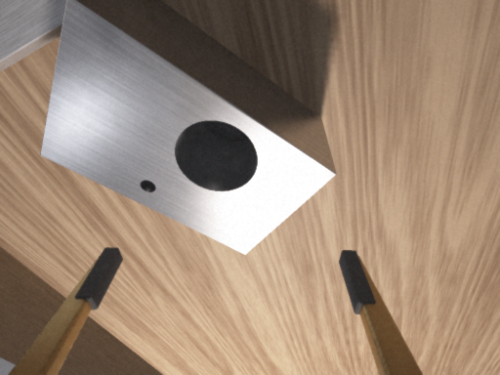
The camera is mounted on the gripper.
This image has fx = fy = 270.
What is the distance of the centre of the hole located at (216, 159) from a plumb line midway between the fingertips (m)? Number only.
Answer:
0.016
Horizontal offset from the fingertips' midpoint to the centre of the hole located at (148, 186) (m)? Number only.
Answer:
0.057
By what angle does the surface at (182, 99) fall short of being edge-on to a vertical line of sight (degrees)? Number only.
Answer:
90
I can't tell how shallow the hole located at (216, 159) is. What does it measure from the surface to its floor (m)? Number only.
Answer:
0.057
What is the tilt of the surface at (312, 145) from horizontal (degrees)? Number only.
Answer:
90
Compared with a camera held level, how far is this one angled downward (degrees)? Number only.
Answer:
51
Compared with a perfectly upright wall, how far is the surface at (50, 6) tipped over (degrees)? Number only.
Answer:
90
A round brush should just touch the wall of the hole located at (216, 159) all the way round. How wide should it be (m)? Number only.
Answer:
0.043
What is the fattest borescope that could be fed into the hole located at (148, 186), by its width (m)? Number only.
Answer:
0.009
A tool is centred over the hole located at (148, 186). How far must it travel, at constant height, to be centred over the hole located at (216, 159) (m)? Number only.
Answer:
0.046
